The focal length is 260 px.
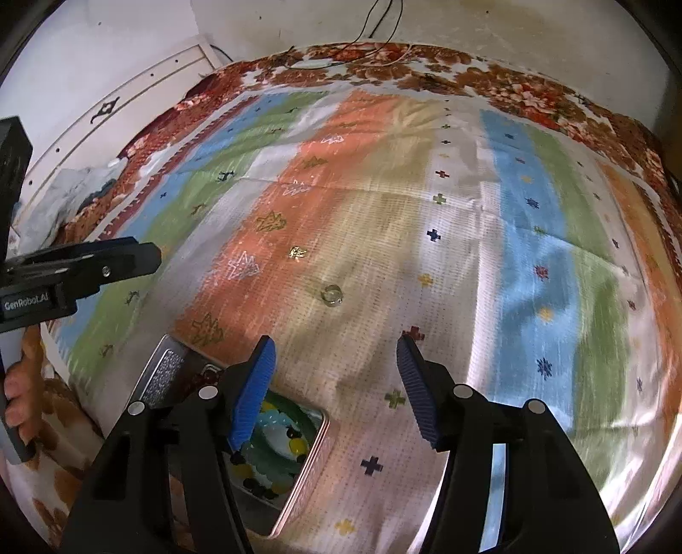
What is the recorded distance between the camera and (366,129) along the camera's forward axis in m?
0.418

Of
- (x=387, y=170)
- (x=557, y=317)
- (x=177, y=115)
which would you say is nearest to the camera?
(x=557, y=317)

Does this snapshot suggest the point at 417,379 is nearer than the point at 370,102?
Yes

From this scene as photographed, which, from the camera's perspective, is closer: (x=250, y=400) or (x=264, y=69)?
(x=250, y=400)

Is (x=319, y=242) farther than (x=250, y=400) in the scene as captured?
Yes

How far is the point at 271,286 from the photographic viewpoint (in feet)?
0.856

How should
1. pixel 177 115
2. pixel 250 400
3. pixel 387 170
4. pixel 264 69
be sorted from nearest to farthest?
1. pixel 250 400
2. pixel 387 170
3. pixel 177 115
4. pixel 264 69

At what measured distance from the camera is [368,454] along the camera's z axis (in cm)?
16.4

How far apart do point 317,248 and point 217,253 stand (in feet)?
0.409

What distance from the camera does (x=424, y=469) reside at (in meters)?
0.148

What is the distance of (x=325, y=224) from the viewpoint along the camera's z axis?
0.974ft

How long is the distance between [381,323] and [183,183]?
0.430 m

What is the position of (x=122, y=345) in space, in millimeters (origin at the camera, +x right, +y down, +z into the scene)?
(-262, 80, 228)

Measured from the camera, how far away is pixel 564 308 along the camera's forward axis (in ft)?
0.682

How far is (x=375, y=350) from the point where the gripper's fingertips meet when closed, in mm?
96

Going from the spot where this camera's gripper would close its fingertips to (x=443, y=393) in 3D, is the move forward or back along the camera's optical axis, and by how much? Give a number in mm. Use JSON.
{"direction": "back", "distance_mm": 51}

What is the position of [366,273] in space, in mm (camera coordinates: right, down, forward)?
(26, -6, 257)

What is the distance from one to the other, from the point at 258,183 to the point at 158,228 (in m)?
0.180

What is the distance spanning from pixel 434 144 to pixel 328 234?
0.256 meters

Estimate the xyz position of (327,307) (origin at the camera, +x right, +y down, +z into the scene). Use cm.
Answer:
(-1.2, 2.6, 24.3)

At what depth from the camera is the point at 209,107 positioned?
2.071ft

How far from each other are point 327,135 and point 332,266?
0.943 ft

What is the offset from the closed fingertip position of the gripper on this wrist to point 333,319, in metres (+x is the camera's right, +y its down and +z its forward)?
(-0.007, 0.000, 0.105)

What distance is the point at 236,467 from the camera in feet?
0.525

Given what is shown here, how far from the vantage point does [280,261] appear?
0.913ft

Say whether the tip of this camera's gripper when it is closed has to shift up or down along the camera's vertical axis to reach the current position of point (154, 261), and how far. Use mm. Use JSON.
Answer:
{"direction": "up", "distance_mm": 47}

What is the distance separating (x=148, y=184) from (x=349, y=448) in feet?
1.993
